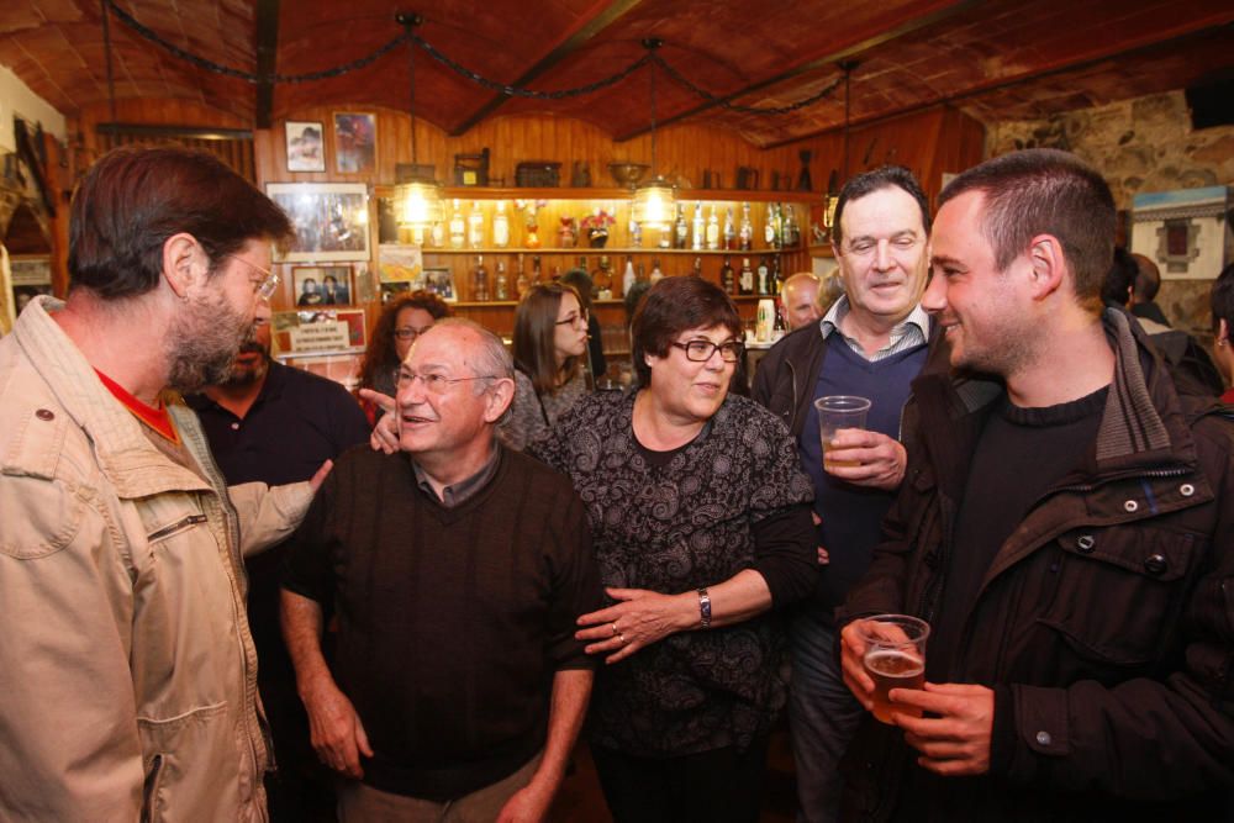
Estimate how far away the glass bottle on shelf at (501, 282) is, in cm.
790.2
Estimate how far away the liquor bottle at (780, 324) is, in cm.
632.0
